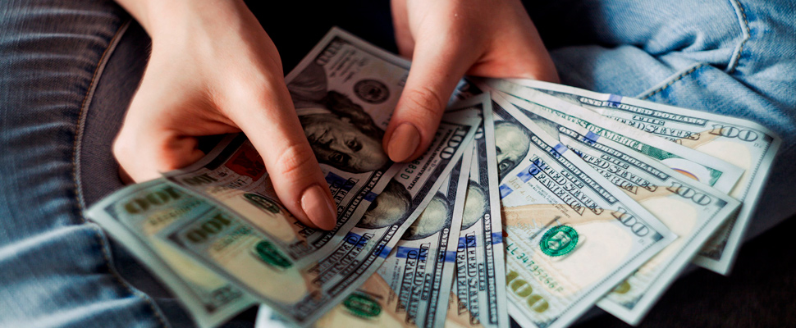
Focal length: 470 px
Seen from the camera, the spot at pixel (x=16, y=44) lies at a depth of 21.7 cm.
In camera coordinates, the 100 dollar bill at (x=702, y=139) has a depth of 21.6 cm.
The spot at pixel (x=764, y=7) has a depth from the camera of 21.8 cm.
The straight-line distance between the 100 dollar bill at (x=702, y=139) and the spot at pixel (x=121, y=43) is 29.3 cm.
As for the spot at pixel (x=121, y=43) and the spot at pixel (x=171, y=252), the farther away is the spot at pixel (x=121, y=43).
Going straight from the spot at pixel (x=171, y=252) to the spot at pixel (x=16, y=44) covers 14.0 cm.
